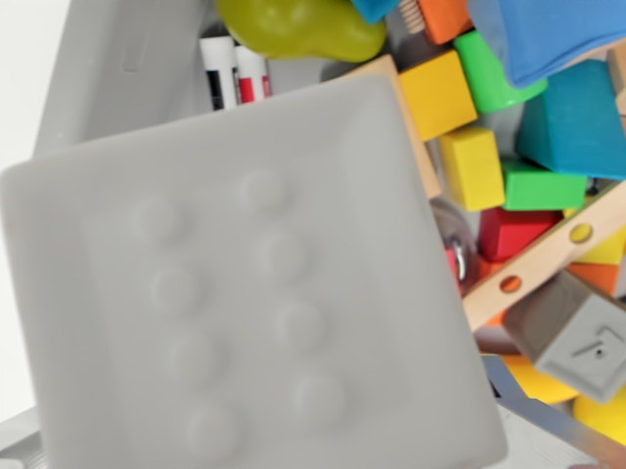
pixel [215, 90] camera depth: 0.284 metres
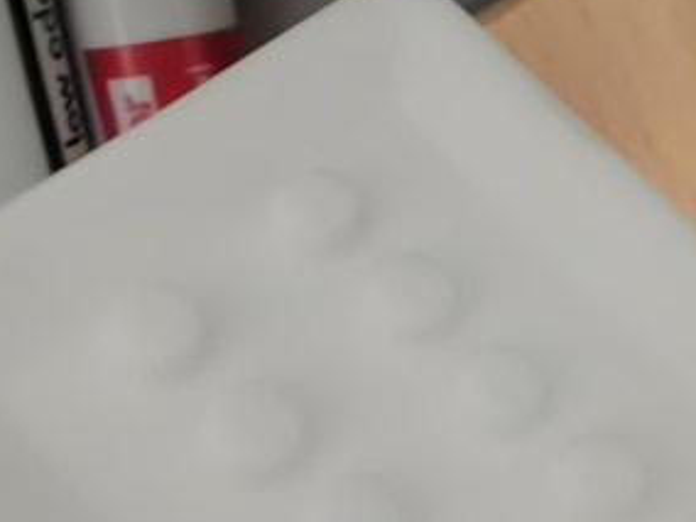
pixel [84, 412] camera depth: 0.082 metres
